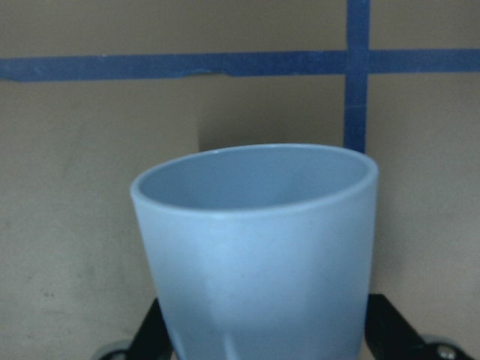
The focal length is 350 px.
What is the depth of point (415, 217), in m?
0.17
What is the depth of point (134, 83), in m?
0.15
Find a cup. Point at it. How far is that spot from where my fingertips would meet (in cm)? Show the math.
Where the fingertips would meet: pixel (267, 305), depth ≈ 16.0 cm
Cup: pixel (257, 232), depth ≈ 8.8 cm
Forward = object depth - fingertip depth = 8.8 - 16.0 = -7.2 cm
Right of the fingertips ≈ -0.8 cm
Down from the fingertips ≈ -4.5 cm
Distance = √(forward² + right² + down²) = √((-7.2)² + (-0.8)² + (-4.5)²) = 8.5 cm
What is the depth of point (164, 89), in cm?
15.0
